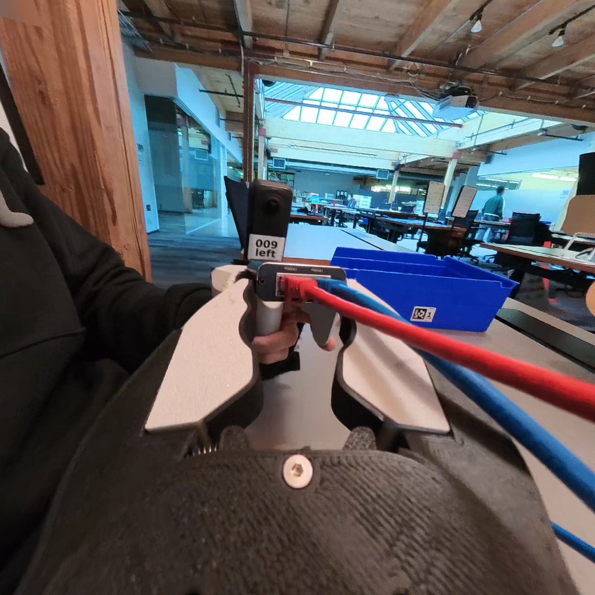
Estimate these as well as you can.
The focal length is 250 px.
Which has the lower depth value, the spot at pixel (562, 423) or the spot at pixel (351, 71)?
spot at pixel (562, 423)
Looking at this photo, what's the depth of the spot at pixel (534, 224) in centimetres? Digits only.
360
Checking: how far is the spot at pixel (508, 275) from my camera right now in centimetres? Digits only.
401
